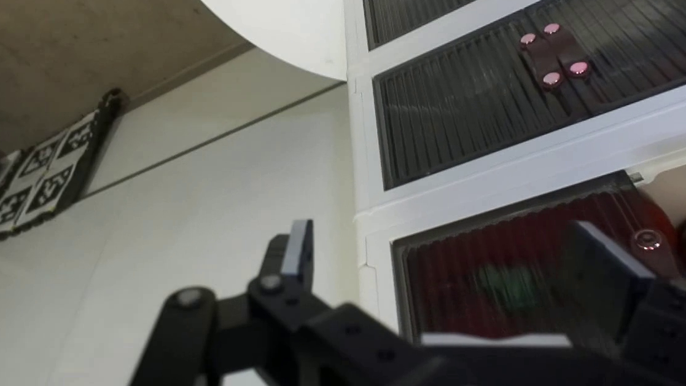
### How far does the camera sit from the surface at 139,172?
about 1438 millimeters

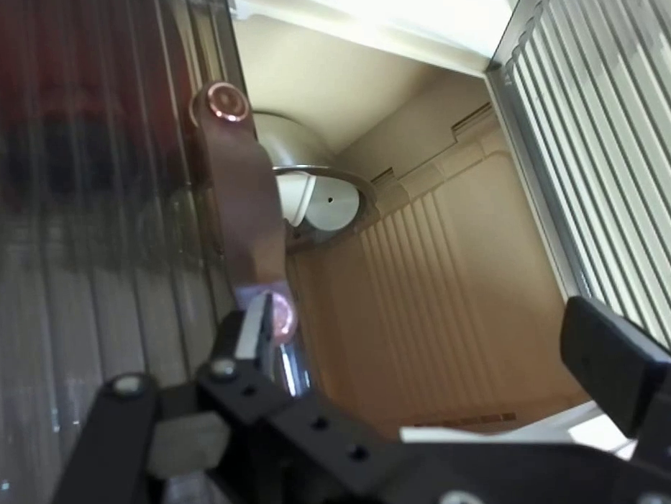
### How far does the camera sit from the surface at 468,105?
about 397 millimeters

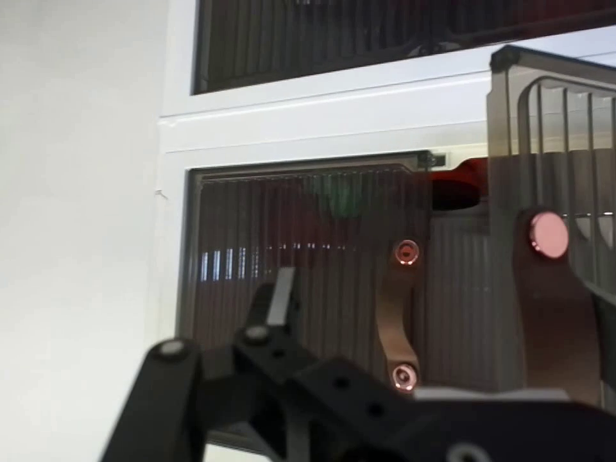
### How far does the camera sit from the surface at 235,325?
about 351 millimeters

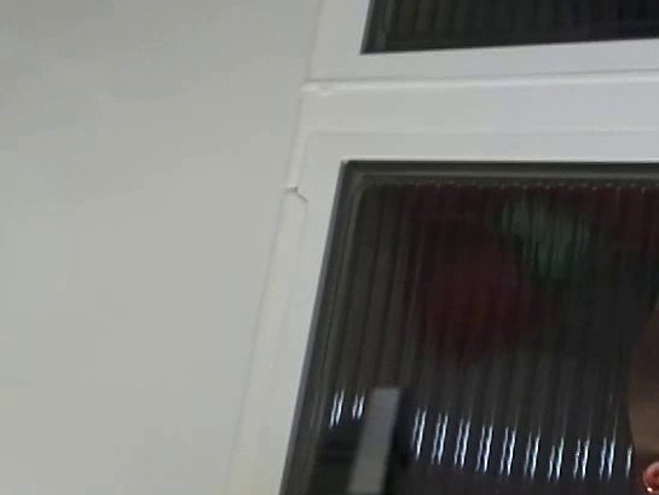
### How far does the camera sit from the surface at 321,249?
about 465 millimeters

